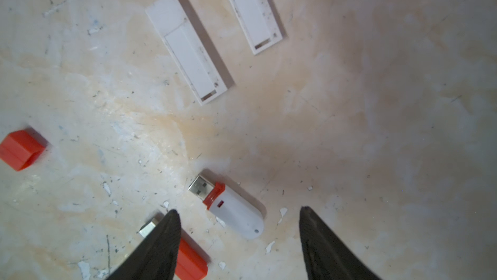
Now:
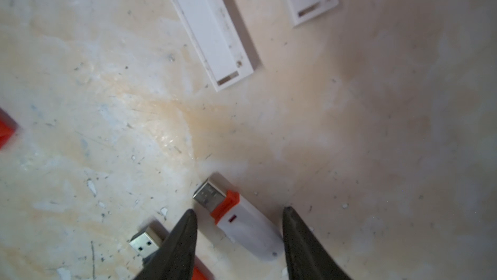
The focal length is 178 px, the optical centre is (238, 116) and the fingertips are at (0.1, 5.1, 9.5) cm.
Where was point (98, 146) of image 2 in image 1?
[112, 154]
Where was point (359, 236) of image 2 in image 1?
[325, 212]
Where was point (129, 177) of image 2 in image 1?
[137, 177]
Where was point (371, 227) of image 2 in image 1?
[333, 204]
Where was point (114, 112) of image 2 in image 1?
[124, 126]
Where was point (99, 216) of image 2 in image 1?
[113, 213]
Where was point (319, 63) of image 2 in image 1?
[277, 79]
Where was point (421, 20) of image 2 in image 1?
[347, 43]
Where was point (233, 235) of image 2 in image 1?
[223, 218]
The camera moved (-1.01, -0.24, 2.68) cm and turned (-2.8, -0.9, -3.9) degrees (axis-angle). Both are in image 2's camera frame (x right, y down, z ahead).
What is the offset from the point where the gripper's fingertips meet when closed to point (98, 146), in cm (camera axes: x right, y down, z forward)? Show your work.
Match in image 1: (112, 154)
Lens distortion: small
Corrected for the turn = (112, 154) rotated by (2.8, 0.9, 3.9) degrees = (115, 136)
Shift in x = 115 - 98 = 17 px
Pixels from centre = 115 - 238 = -123 px
Depth = (focal length × move right - pixels from centre × move ahead) / shift = (178 × (-1.01) - (-123) × 2.68) / 17 = (-179.78 - (-329.64)) / 17 = 149.86 / 17 = 8.8 cm
Right of the camera = (x - centre x) × depth / focal length = (98 - 238) × 8.8 / 178 = -6.9 cm
Down from the camera = (y - centre y) × depth / focal length = (146 - 116) × 8.8 / 178 = 1.5 cm
Offset = (right, down, depth) - fingertips = (-6.9, 1.5, 8.8) - (0.1, 5.1, 9.5) = (-7.0, -3.6, -0.7) cm
Between the fingers? no
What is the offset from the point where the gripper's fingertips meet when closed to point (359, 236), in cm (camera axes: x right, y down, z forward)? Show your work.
Match in image 1: (325, 212)
Lens distortion: small
Corrected for the turn = (325, 212) rotated by (2.8, 0.9, 3.9) degrees = (320, 207)
Shift in x = 320 - 359 = -39 px
Pixels from centre = 320 - 238 = 82 px
Depth = (focal length × move right - pixels from centre × move ahead) / shift = (178 × (-1.01) - 82 × 2.68) / (-39) = (-179.78 - 219.76) / (-39) = -399.54 / (-39) = 10.2 cm
Right of the camera ≈ 6.9 cm
Down from the camera ≈ 6.4 cm
Offset = (right, down, depth) - fingertips = (6.9, 6.4, 10.2) - (0.1, 5.1, 9.5) = (6.8, 1.3, 0.7) cm
Between the fingers? no
